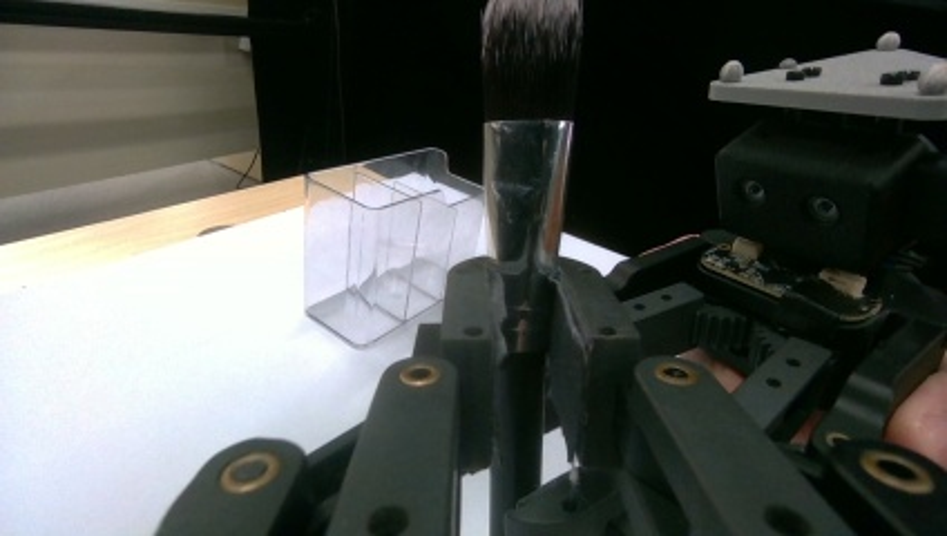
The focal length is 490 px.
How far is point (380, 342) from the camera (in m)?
0.324
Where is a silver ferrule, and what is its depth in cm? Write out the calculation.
Pixel: (528, 146)
Opposite edges: (519, 351), (528, 121)
Size in pixels = sqrt((528 - 519)^2 + (351 - 121)^2) = 230 px
Real size ≈ 4.0 cm
Depth = focal length * real size / size in pixels = 490 * 4.0 / 230 = 8.5 cm
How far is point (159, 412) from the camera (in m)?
0.245
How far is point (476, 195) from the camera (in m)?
0.371
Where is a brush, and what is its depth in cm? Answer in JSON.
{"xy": [530, 27], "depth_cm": 7.5}
